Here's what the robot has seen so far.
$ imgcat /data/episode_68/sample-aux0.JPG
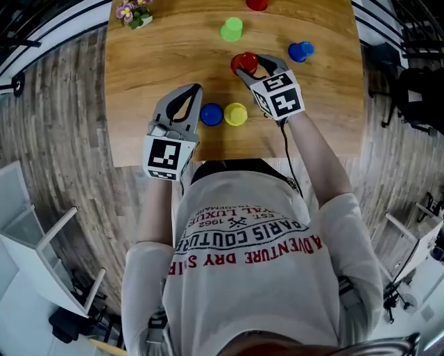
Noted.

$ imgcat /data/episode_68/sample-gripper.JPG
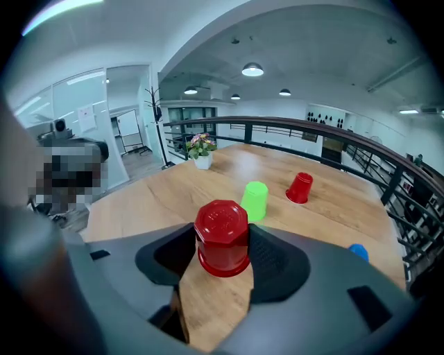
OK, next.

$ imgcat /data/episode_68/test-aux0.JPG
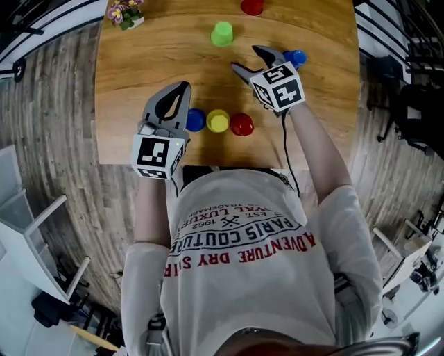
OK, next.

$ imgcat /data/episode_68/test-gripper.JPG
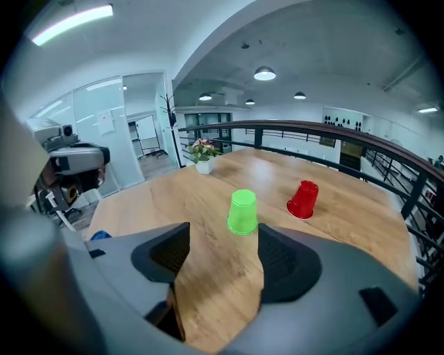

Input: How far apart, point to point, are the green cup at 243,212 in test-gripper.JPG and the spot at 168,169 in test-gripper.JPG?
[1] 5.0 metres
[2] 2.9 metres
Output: 2
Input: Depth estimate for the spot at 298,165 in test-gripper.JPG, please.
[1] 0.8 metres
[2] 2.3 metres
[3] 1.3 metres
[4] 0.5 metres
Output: 4
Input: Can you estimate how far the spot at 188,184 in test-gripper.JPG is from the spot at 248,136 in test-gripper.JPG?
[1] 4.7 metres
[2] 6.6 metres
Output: 2
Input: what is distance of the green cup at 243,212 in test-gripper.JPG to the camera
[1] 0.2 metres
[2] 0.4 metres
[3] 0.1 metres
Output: 1
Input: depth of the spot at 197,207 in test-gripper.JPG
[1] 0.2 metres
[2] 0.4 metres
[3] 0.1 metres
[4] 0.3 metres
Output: 4
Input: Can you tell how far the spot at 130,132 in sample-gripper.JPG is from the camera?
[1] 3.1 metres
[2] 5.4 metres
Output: 1
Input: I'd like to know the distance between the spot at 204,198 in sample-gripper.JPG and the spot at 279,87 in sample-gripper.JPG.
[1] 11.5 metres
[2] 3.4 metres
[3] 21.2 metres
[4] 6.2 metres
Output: 4
